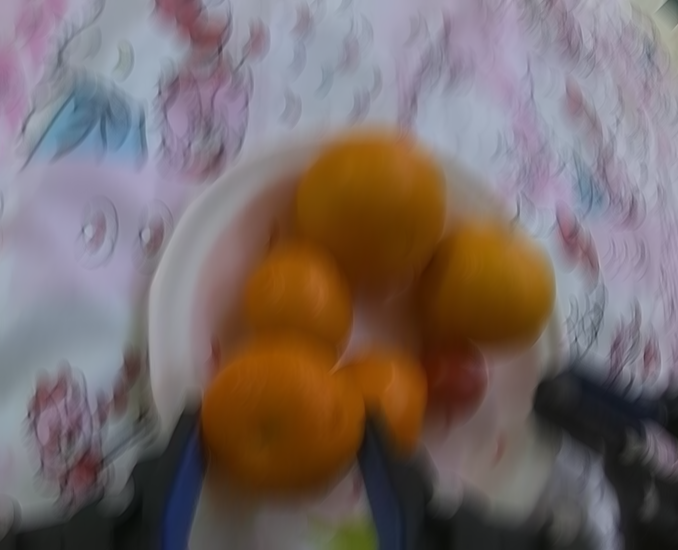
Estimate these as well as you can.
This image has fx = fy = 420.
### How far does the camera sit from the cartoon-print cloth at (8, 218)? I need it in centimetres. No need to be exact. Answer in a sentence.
The cartoon-print cloth at (8, 218) appears at a camera distance of 11 centimetres.

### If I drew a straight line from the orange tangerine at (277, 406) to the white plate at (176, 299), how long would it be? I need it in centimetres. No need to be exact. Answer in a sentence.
The actual distance between the orange tangerine at (277, 406) and the white plate at (176, 299) is close to 6 centimetres.

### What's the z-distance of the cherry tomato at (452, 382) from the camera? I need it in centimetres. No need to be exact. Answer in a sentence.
Along the camera's viewing axis, the cherry tomato at (452, 382) is 16 centimetres out.

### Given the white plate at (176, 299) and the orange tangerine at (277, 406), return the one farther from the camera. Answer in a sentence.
Of the white plate at (176, 299) and the orange tangerine at (277, 406), the one sitting further away is the white plate.

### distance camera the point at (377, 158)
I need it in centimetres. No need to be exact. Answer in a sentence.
The point at (377, 158) lies at roughly 14 centimetres from the camera.

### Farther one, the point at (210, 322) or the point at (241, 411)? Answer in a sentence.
Seen from the camera, of the point at (210, 322) and the point at (241, 411) the further one is the point at (210, 322).

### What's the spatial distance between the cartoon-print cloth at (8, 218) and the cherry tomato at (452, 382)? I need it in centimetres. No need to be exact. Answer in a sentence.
The distance separating the cartoon-print cloth at (8, 218) and the cherry tomato at (452, 382) is roughly 19 centimetres.

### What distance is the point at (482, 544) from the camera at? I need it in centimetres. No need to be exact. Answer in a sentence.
The point at (482, 544) has a depth from the camera of 6 centimetres.

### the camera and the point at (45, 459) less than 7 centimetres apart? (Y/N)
N.

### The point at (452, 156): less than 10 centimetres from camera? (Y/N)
N.

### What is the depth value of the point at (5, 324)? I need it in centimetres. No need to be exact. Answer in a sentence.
From where the picture was taken, the point at (5, 324) is about 10 centimetres away.

